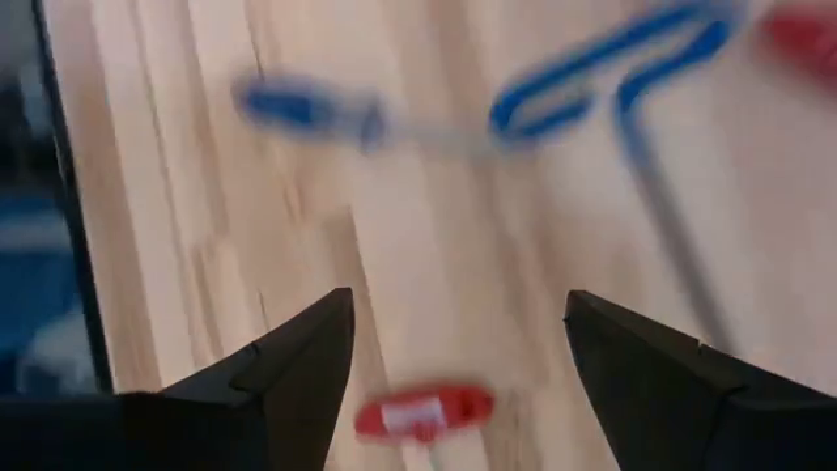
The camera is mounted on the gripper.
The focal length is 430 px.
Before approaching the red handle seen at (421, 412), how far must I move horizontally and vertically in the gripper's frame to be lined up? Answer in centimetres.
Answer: Left 1.1 cm, then down 10.0 cm
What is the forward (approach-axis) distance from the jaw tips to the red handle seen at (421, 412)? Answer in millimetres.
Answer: Roughly 72 mm
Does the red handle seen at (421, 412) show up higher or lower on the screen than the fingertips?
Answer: Lower
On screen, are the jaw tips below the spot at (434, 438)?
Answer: No
